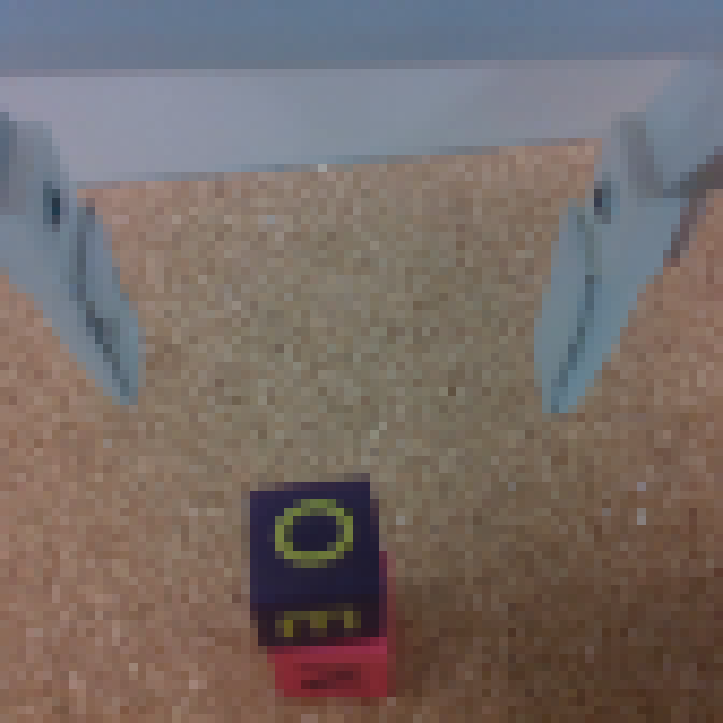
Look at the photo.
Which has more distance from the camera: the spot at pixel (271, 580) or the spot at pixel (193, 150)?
The spot at pixel (193, 150)
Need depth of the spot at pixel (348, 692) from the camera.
27.6 centimeters
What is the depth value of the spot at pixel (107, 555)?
31.3 centimeters
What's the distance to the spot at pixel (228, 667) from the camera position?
28.8 centimeters
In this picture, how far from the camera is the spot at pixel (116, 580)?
30.7 centimeters
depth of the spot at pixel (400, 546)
31.4 centimeters
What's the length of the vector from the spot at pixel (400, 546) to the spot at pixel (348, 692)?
5.5 centimeters
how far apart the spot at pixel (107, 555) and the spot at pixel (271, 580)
10.2 centimeters
